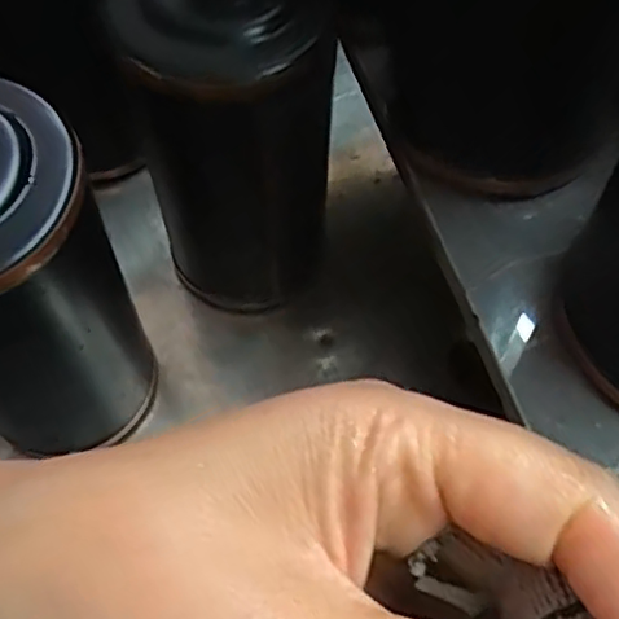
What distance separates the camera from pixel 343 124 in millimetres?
450

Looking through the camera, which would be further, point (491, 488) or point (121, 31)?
point (121, 31)

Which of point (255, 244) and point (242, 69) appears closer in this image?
point (242, 69)

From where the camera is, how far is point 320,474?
0.448 feet

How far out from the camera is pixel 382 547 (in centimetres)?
14.8

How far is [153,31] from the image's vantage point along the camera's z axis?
24.5 cm

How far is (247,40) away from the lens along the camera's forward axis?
253 millimetres

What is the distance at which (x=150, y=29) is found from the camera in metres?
0.24

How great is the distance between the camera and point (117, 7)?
0.844ft

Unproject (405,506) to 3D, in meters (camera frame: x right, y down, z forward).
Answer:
(0.017, 0.036, 0.139)

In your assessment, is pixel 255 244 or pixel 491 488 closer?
pixel 491 488

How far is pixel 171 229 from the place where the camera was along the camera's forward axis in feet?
1.22

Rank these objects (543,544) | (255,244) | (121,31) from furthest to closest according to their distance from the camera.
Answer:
(255,244) > (121,31) > (543,544)

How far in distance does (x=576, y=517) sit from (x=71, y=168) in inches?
6.87

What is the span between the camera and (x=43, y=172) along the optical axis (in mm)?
228

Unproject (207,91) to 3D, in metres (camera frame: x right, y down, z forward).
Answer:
(-0.034, -0.073, 0.251)

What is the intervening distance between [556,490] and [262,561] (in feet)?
0.16

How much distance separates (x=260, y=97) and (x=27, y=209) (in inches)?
3.43

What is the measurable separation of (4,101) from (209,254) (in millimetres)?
161

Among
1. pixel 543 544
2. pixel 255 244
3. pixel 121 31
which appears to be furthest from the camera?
pixel 255 244

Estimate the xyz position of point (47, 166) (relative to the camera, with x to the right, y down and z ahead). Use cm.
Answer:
(-8.0, -4.4, 22.9)
